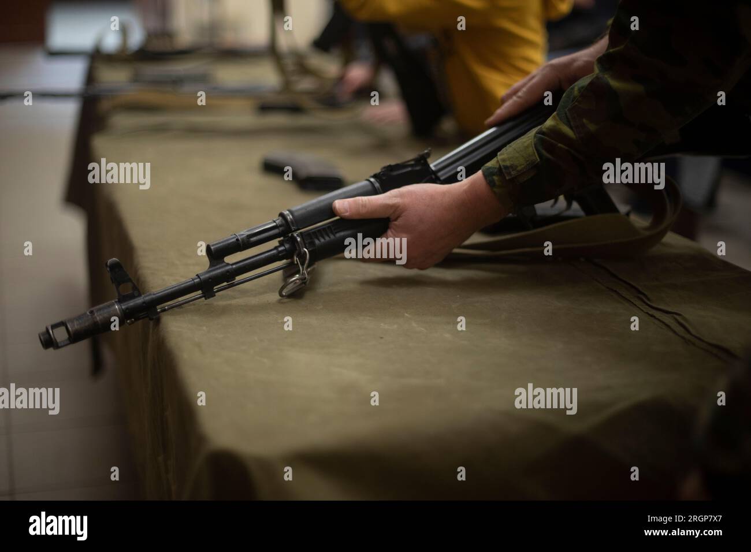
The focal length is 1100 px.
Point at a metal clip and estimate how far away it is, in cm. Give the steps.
Pixel: (297, 269)
Endpoints: (287, 297), (299, 232)
Span in the image = sqrt((299 - 287)**2 + (297 - 232)**2) = 66 px
True span ~ 6.3 cm
Depth = focal length * true span / span in the image = 1100 * 6.3 / 66 = 105.0 cm
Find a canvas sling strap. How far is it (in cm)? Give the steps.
Pixel: (585, 234)
Endpoints: (450, 258), (677, 213)
Span in the image = sqrt((677 - 450)**2 + (258 - 213)**2) = 231 px
True span ~ 24.7 cm
Depth = focal length * true span / span in the image = 1100 * 24.7 / 231 = 117.6 cm
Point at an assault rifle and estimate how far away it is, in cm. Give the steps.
Pixel: (309, 236)
Endpoints: (39, 335), (598, 186)
Span in the image = sqrt((598 - 39)**2 + (335 - 186)**2) = 579 px
True span ~ 57.0 cm
Depth = focal length * true span / span in the image = 1100 * 57.0 / 579 = 108.3 cm
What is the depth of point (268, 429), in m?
0.848
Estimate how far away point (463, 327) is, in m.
1.016
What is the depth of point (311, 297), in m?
1.076
